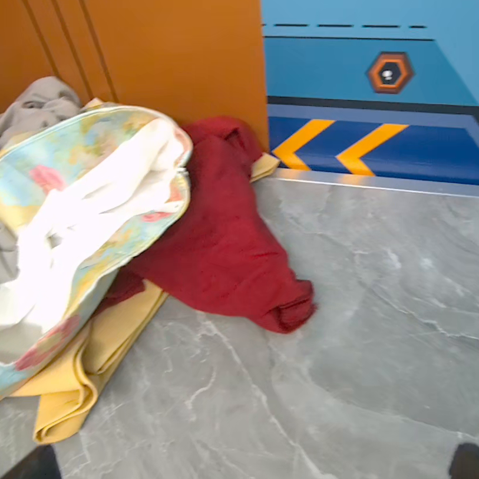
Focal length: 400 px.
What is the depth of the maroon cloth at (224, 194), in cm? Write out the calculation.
Physical span ≈ 20.7 cm
Edge pixels: (207, 312), (236, 119)
Apparent span = √((236 - 207)² + (312 - 119)²) = 195 px
Distance from the camera = focal length · physical span / apparent span = 400 · 20.7 / 195 = 42.5 cm
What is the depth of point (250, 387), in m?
0.333
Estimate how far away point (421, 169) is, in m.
0.492
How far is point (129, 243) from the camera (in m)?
0.319
